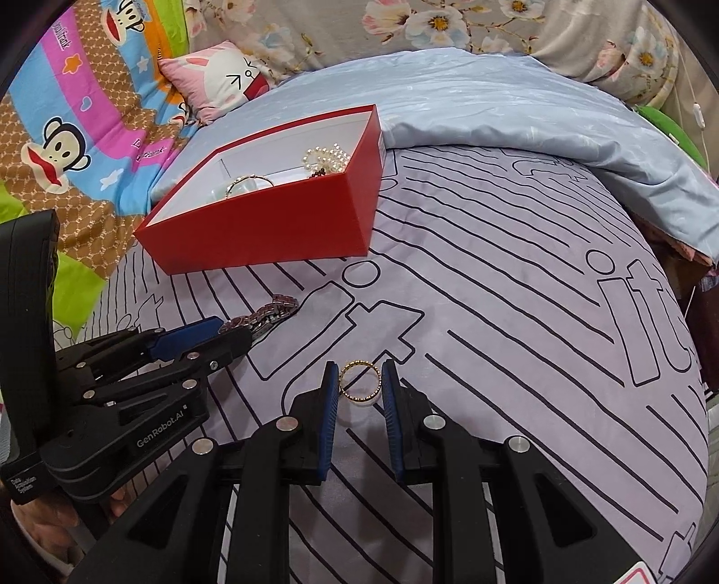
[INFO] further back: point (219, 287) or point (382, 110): point (382, 110)
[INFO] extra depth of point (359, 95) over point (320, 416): 13 inches
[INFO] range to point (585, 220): 7 inches
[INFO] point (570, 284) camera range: 6 inches
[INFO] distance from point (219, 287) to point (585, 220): 12 inches
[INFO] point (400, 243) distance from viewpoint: 8 inches
